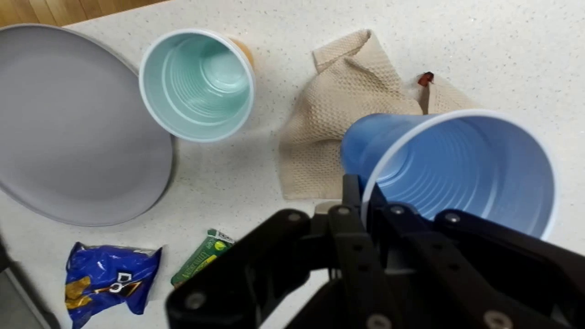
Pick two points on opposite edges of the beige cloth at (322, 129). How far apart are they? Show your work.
Physical size ≈ 19.0 cm
Opposite edges: (279, 173), (389, 61)
Apparent size = sqrt((389 - 279)^2 + (173 - 61)^2) = 157 px
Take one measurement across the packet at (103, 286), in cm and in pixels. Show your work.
Physical size ≈ 11.7 cm
Opposite edges: (65, 284), (148, 290)
Apparent size = sqrt((148 - 65)^2 + (290 - 284)^2) = 83 px
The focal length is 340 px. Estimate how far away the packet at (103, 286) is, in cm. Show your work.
Distance from the camera = focal length * physical size / apparent size = 340 * 11.7 / 83 = 47.9 cm
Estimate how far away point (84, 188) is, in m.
0.45
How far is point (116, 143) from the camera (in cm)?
42.5
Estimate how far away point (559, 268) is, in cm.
9.3
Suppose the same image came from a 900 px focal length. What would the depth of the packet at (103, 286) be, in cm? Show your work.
Distance from the camera = focal length * physical size / apparent size = 900 * 11.7 / 83 = 126.9 cm
